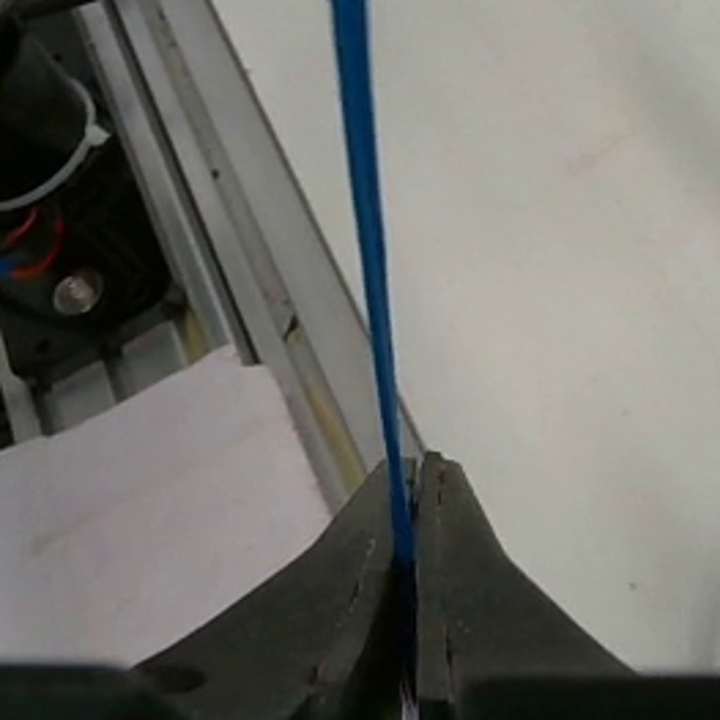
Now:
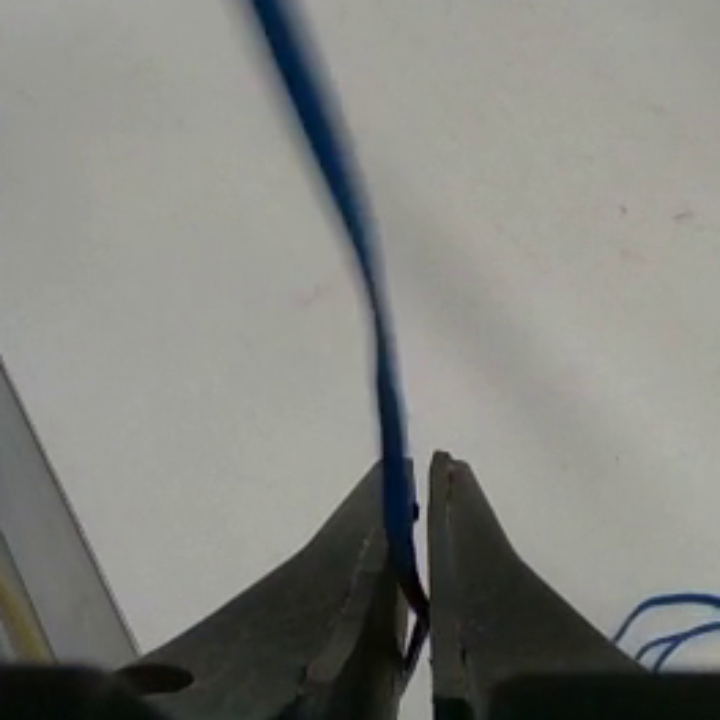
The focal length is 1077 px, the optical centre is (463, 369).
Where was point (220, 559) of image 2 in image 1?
[497, 391]
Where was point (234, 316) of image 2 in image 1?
[509, 182]
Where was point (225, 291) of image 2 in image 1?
[501, 159]
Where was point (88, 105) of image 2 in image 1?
out of view
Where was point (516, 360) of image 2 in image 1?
out of view
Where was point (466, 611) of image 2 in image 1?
on the gripper
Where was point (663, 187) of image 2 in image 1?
out of view
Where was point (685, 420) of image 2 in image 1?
out of view
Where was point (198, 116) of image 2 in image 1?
out of view
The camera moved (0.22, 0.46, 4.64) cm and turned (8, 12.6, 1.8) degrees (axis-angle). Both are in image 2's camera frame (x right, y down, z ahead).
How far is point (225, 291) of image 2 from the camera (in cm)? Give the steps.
In image 1: (501, 159)
Lens distortion: small
With the camera's turn undone = (501, 159) rotated by (-8, -12.6, -1.8) degrees = (259, 313)
Parallax in x = 259 - 225 = 34 px
Pixels from centre = 259 - 463 = -204 px
Depth = (focal length * move right - pixels from centre * move ahead) / parallax = (1077 * 0.22 - (-204) * 4.64) / 34 = (236.94 - (-946.56)) / 34 = 1183.5 / 34 = 34.8 cm
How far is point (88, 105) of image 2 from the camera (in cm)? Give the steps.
In image 1: out of view, so can't triangulate
Estimated depth ≈ 39.2 cm
